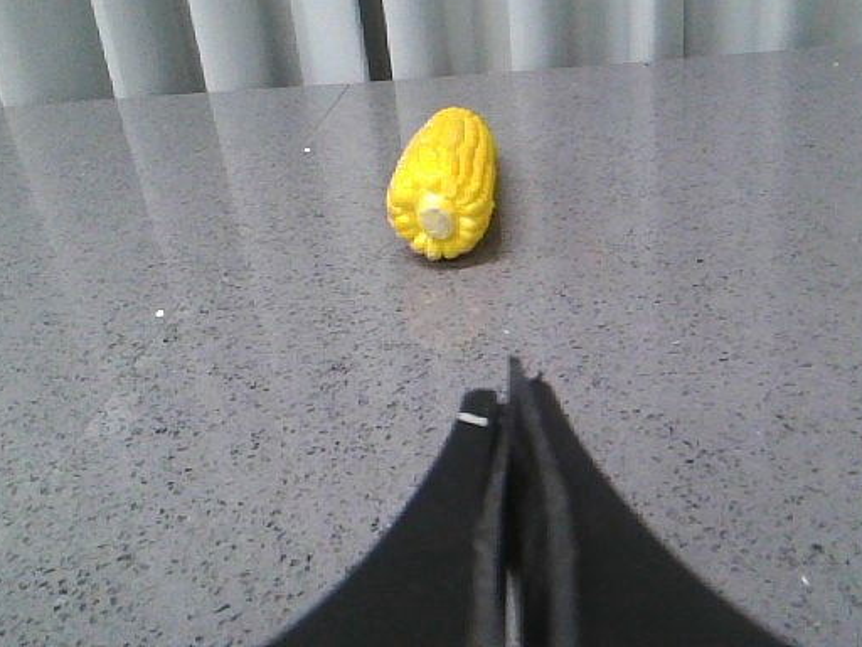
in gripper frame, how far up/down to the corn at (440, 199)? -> It's 5.1 cm down.
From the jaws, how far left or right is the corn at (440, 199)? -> From here, 3.1 cm left.
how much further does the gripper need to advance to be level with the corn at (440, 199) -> 25.8 cm.
